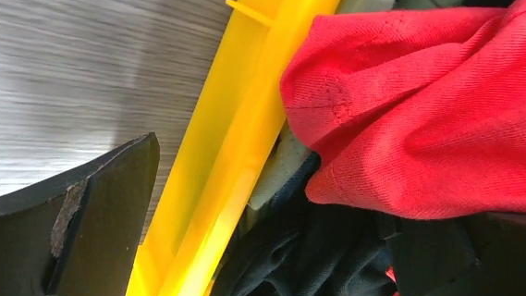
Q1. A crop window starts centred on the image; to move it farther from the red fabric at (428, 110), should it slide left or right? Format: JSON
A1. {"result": "left"}

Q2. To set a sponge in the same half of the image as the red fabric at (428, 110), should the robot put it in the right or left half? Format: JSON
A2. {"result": "right"}

